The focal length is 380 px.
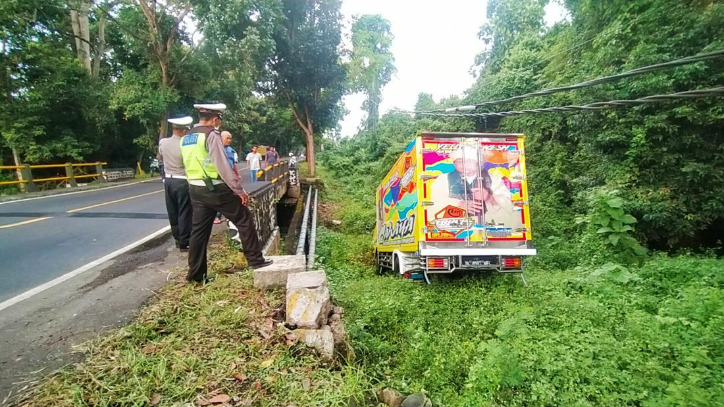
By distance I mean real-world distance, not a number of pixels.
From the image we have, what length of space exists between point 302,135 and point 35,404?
35305mm

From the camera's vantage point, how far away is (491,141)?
7109 millimetres

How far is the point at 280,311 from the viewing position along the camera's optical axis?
382 cm

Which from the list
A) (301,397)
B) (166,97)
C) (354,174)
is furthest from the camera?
(354,174)

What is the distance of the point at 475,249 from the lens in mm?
6949

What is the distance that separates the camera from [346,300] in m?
5.98

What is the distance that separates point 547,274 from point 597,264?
1049mm

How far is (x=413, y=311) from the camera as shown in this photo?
5754 millimetres

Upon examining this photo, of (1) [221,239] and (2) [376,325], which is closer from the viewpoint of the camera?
(2) [376,325]

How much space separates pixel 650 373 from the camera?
387 cm

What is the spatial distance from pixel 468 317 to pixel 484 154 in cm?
306

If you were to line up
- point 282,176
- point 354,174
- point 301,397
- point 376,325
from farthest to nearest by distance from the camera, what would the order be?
point 354,174
point 282,176
point 376,325
point 301,397

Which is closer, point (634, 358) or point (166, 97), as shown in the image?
point (634, 358)

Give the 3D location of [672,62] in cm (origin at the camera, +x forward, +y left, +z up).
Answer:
(249, -201, 91)

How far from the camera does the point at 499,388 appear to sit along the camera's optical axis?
151 inches

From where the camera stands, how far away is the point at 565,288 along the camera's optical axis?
263 inches

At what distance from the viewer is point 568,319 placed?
5.12 m

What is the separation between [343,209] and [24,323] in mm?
14958

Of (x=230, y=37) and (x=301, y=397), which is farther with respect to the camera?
(x=230, y=37)

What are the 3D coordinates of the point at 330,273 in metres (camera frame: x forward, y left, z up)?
(8.32, 0.68, -1.51)

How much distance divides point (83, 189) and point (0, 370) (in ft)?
51.5

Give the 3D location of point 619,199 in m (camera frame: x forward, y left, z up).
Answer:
(8.00, -5.37, 0.08)

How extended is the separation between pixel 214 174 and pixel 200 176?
0.15m
